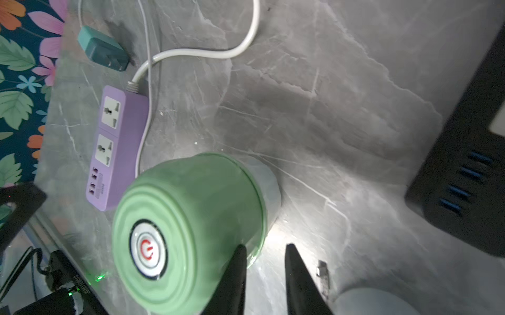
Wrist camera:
You're trying to reach the white plug seen at (x=106, y=145). Move left or right?

Left.

In the tool frame, what is the left/right and up/down move toward the purple power strip seen at (x=125, y=106)? Round it. Say it as you would aloud.

Left: seven inches and up: one inch.

What distance separates the teal adapter seen at (x=102, y=48) from the camera? Round it. Say it as you would aloud.

Nine inches.

